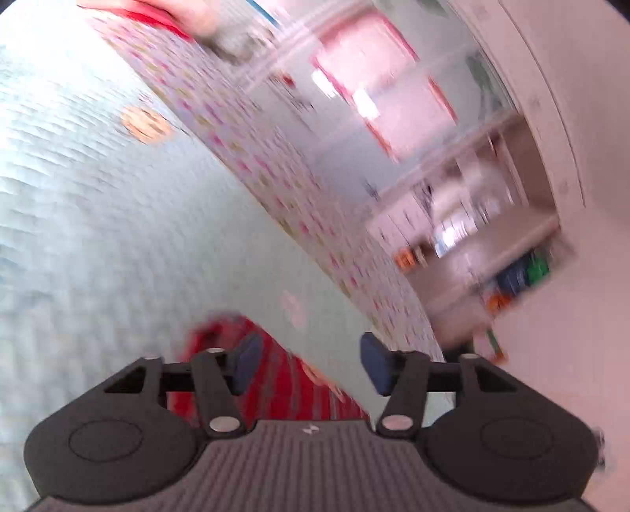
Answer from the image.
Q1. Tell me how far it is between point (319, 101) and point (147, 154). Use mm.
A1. 1752 millimeters

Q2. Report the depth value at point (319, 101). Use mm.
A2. 1723 millimeters

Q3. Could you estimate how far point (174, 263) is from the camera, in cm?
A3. 25.7 centimeters

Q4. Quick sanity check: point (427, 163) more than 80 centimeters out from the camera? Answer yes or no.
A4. Yes

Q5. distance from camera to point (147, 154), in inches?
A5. 11.8 inches

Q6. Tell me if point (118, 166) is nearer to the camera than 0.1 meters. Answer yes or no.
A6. No

